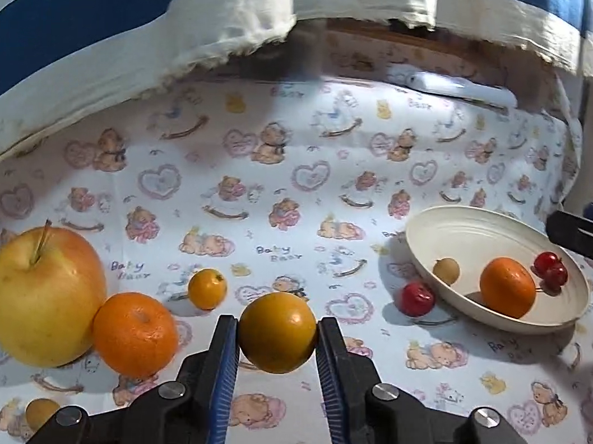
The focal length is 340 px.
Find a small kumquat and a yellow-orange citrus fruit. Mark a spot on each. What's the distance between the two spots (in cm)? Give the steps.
Small kumquat: at (207, 289), depth ~ 23.0 cm
Yellow-orange citrus fruit: at (278, 332), depth ~ 10.6 cm
Difference in the image plane ~ 4.7 cm
Depth difference = 23.0 - 10.6 = 12.4 cm
Straight-line distance = sqrt(difference in the image plane**2 + depth difference**2) = sqrt(4.7**2 + 12.4**2) = 13.3 cm
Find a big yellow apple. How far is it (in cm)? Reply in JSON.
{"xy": [43, 296], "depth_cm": 15.0}
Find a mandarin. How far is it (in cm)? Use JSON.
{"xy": [135, 335], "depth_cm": 16.8}
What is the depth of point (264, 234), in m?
0.322
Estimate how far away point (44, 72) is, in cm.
16.5
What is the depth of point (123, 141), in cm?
24.5
